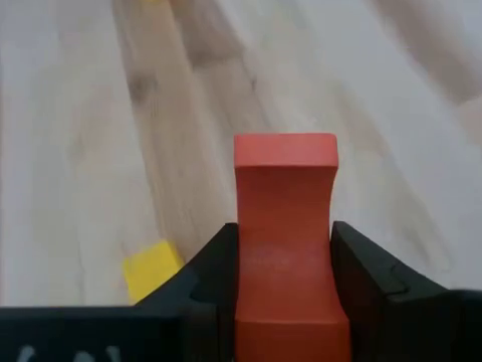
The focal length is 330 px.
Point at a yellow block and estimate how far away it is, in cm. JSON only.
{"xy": [153, 265], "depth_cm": 14.9}
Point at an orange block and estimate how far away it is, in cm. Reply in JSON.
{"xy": [291, 325], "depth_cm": 7.9}
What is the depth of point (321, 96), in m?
0.197
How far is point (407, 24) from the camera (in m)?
0.213
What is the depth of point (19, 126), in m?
0.210
